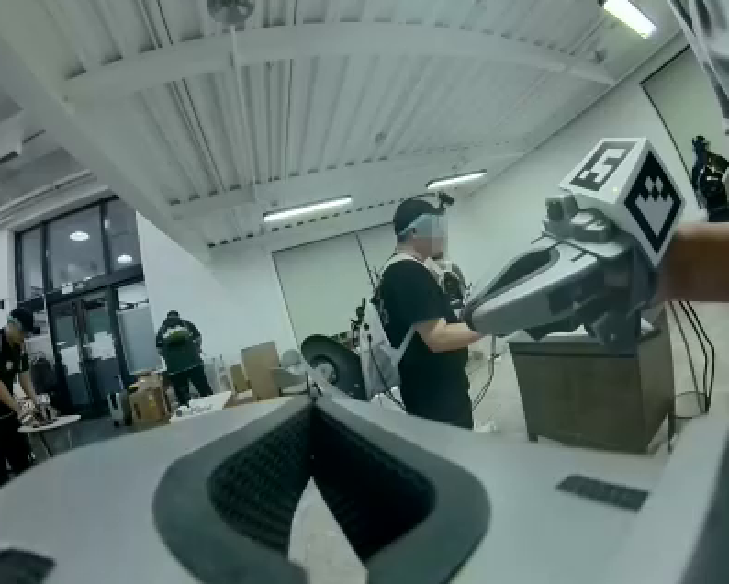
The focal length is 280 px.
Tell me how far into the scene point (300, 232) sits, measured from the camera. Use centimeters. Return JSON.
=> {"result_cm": 508}
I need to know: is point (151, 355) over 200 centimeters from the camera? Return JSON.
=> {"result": true}
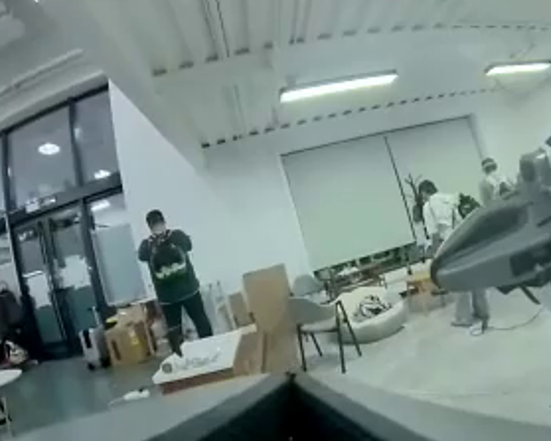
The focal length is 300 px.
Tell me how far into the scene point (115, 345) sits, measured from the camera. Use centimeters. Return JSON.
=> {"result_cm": 342}
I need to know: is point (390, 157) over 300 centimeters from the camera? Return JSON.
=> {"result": true}
